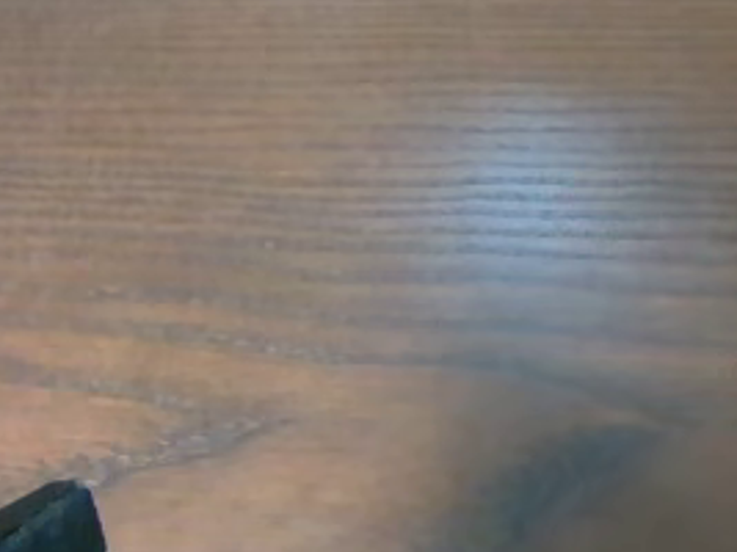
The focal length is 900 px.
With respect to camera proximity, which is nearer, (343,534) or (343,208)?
(343,534)

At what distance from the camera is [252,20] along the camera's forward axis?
0.25 meters

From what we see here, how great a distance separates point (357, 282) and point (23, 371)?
0.08 metres

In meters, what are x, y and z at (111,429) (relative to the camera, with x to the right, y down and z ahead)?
(-0.054, 0.032, 0.206)

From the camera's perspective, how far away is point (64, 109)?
0.25 meters

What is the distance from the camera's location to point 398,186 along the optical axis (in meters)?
0.22

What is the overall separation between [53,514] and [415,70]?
16.6cm

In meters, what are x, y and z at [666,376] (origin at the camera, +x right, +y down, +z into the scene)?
(0.065, 0.022, 0.188)

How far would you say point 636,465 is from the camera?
181mm

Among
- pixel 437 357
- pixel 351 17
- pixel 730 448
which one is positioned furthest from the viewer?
pixel 351 17

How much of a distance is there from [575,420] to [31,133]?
0.518 feet

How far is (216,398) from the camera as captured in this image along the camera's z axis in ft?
0.67

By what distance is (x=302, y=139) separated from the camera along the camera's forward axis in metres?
0.23

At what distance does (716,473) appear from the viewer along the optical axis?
0.18 metres

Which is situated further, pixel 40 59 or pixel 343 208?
pixel 40 59

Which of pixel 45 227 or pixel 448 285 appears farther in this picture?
pixel 45 227

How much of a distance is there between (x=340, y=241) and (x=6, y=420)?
8.1 centimetres

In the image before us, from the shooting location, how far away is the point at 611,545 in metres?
0.18

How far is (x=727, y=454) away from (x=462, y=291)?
0.223 ft

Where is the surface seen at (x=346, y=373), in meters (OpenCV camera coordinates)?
(-0.004, 0.021, 0.202)

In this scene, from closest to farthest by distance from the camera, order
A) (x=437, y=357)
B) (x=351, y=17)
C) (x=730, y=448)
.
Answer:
(x=730, y=448) → (x=437, y=357) → (x=351, y=17)

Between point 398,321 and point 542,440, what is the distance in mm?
42

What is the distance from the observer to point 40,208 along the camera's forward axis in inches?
9.29
